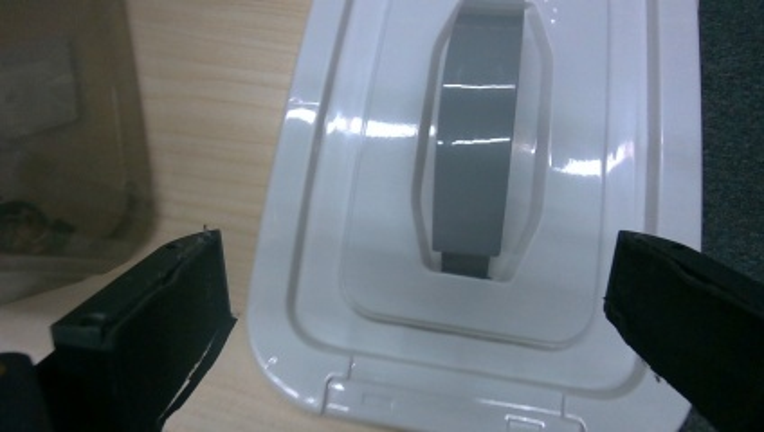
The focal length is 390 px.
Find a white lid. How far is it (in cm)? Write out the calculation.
Location: (577, 297)
Opposite edges: (263, 216), (700, 216)
Span in the image = 700 - 263 = 437 px
Actual span ≈ 17.1 cm
Distance from the camera = focal length · actual span / span in the image = 390 · 17.1 / 437 = 15.3 cm
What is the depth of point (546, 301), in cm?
14.9
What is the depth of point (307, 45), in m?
0.179
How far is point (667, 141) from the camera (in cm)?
15.6
